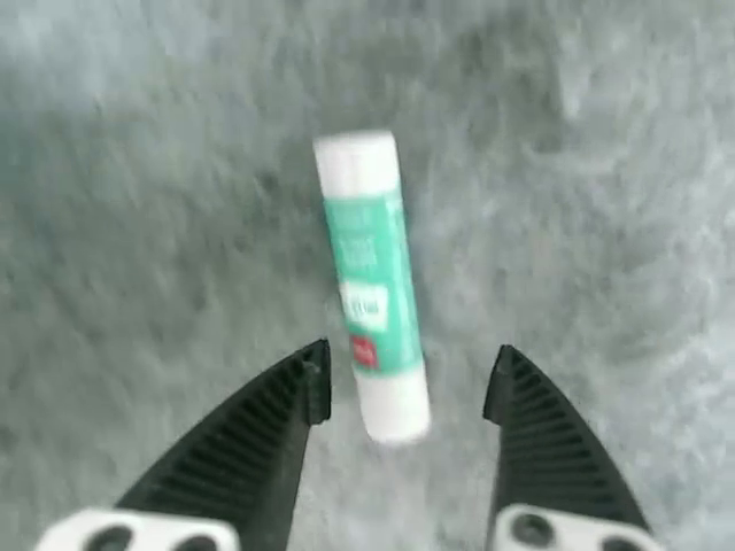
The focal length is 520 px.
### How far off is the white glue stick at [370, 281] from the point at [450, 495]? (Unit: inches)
3.4 in

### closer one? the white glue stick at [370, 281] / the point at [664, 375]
the white glue stick at [370, 281]

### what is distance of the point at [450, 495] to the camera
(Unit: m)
0.173 m

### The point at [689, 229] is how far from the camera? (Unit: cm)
15.3 cm

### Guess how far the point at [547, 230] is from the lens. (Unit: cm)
15.0 cm

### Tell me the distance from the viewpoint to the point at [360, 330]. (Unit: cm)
13.8 cm

